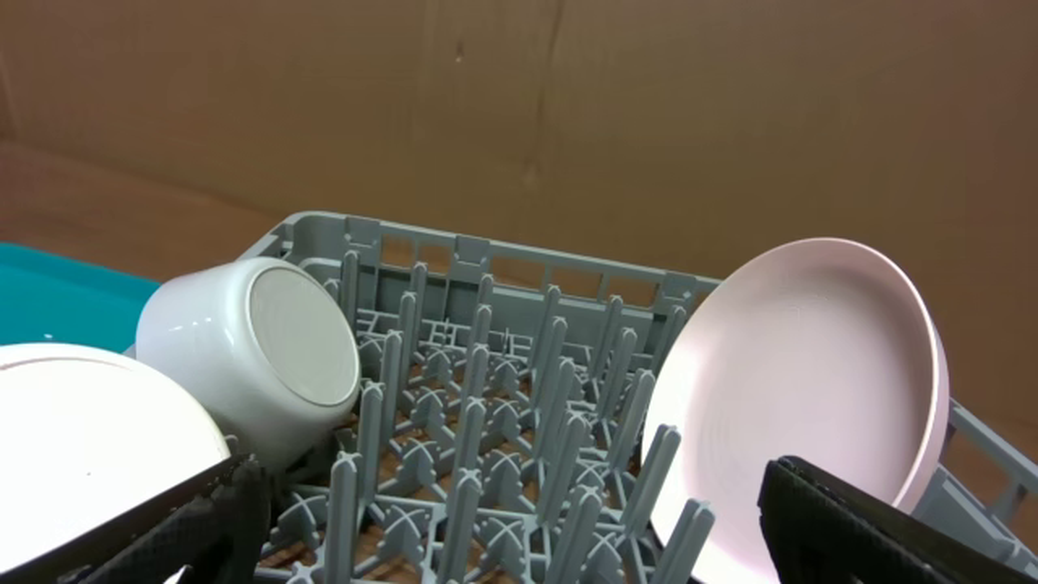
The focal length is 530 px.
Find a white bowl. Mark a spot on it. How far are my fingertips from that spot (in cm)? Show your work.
Where the fingertips would meet: at (513, 482), depth ≈ 9.5 cm
White bowl: at (244, 330), depth ≈ 23.8 cm
Forward = object depth - fingertip depth = 23.8 - 9.5 = 14.3 cm
Right of the fingertips ≈ -12.3 cm
Down from the fingertips ≈ -1.6 cm
Total distance = √(forward² + right² + down²) = √(14.3² + (-12.3)² + (-1.6)²) = 18.9 cm
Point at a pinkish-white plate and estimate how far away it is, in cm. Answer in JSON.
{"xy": [805, 372], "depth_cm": 28.4}
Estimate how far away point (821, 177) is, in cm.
52.1
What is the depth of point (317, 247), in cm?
44.8
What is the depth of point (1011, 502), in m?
0.31
